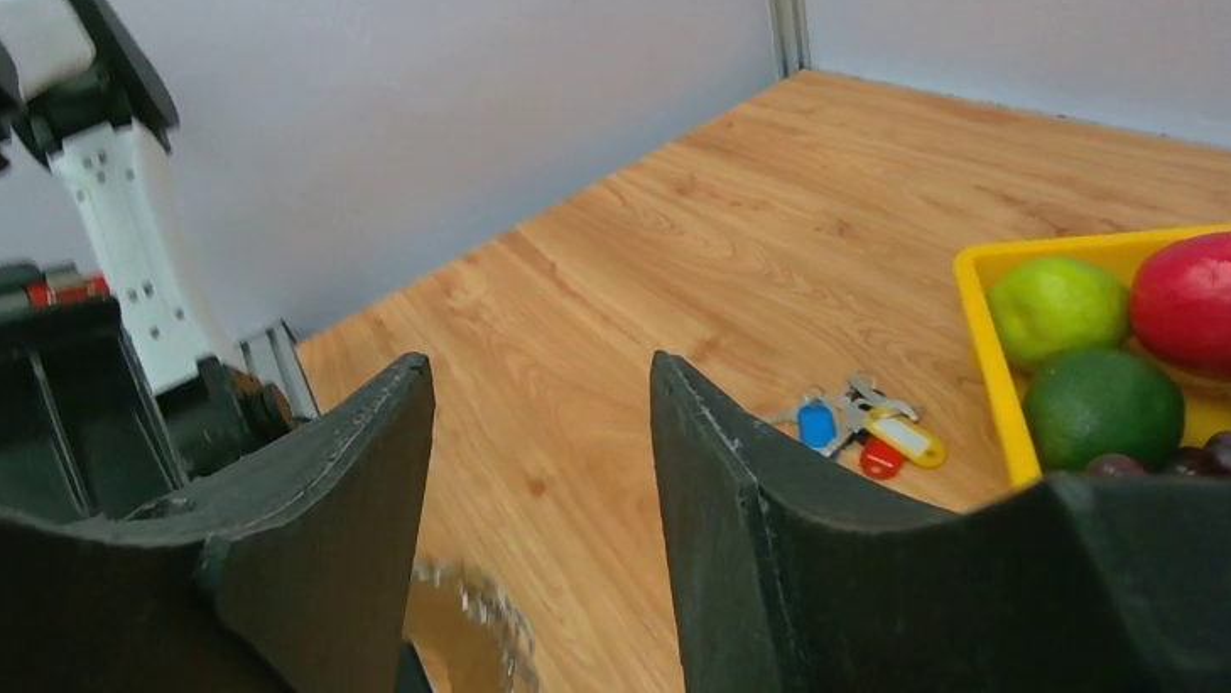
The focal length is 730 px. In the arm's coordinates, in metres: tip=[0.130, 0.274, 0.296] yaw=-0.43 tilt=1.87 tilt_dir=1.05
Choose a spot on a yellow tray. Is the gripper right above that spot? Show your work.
Yellow tray: at (1221, 406)
Where the gripper would land: below the picture
Gap right in the picture ≈ 0.296 m
Gap up in the picture ≈ 0.177 m
Picture right, in the arm's axes = (cos(yaw), sin(yaw)) = (cos(-0.43), sin(-0.43)) = (0.909, -0.417)
Picture up, in the arm's axes = (-sin(yaw), cos(yaw)) = (0.417, 0.909)
Move = gap right · picture right + gap up · picture up = 0.296 · (0.909, -0.417) + 0.177 · (0.417, 0.909) = (0.343, 0.037) m
New position = tip + move = (0.130, 0.274) + (0.343, 0.037) = (0.473, 0.311) m
Distance to move = √(0.343² + 0.037²) = 0.345 m
Lined up (within 0.02 m)? 0.345 ≥ 0.02, so no
